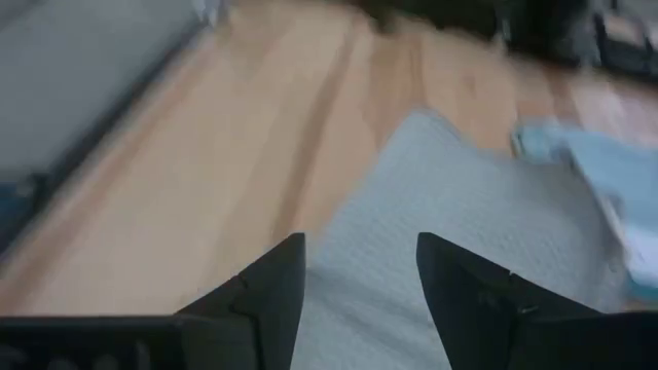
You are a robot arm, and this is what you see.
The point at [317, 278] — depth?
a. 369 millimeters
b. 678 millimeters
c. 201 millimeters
c
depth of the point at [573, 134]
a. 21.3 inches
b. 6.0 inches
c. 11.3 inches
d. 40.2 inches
c
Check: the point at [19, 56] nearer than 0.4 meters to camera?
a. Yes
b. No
a
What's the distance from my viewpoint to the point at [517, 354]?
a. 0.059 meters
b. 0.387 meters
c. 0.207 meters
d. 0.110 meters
a
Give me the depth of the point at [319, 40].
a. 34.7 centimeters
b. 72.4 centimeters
a
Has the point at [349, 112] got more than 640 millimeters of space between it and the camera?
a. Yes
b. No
b
